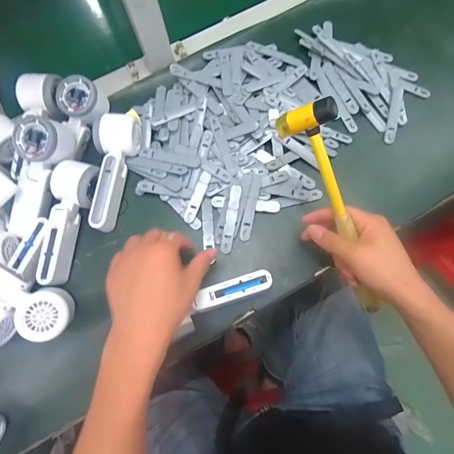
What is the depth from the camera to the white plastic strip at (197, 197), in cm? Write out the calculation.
Edge pixels: (207, 172), (186, 223)
Real span parallel to the image plane ≈ 7.8 cm
Span in the image = √((207 − 186)² + (223 − 172)²) = 55 px
Focal length ≈ 330 px
Distance = focal length × real span / span in the image = 330 × 7.8 / 55 = 46.8 cm
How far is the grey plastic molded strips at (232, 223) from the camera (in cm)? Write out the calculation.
Edge pixels: (237, 184), (225, 254)
Real span parallel to the image plane ≈ 9.7 cm
Span in the image = √((237 − 225)² + (254 − 184)²) = 71 px
Distance = focal length × real span / span in the image = 330 × 9.7 / 71 = 45.1 cm
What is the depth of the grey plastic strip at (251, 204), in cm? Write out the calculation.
Edge pixels: (257, 173), (243, 241)
Real span parallel to the image plane ≈ 9.7 cm
Span in the image = √((257 − 243)² + (241 − 173)²) = 69 px
Distance = focal length × real span / span in the image = 330 × 9.7 / 69 = 46.4 cm
